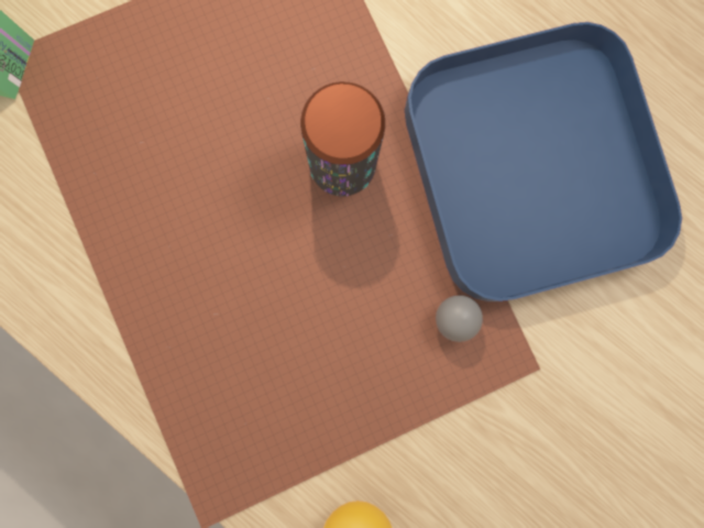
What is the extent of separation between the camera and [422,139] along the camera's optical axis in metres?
0.53

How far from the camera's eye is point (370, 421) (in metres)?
0.51

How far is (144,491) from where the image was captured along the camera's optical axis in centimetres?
99.7

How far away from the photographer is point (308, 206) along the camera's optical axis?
1.729 feet

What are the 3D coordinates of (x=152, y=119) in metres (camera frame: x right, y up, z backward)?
(-0.198, 0.144, -0.532)

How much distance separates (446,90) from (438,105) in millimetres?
17

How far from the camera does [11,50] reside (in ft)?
1.67

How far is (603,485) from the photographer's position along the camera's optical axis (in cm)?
51.0

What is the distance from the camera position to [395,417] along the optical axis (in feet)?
1.67

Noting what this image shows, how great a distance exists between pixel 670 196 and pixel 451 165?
0.21 m

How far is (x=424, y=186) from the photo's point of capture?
20.79 inches

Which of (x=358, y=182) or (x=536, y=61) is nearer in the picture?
(x=358, y=182)

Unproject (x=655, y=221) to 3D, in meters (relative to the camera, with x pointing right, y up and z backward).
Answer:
(0.299, 0.042, -0.529)

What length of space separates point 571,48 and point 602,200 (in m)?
0.16

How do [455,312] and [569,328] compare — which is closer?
[455,312]

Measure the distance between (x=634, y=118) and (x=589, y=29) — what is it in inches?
3.85

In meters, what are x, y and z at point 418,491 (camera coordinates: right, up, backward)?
(0.063, -0.215, -0.506)

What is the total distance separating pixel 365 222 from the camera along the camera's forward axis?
527 millimetres

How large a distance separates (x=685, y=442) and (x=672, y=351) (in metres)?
0.09

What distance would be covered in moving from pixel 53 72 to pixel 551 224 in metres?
0.52

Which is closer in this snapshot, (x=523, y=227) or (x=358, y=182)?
(x=358, y=182)
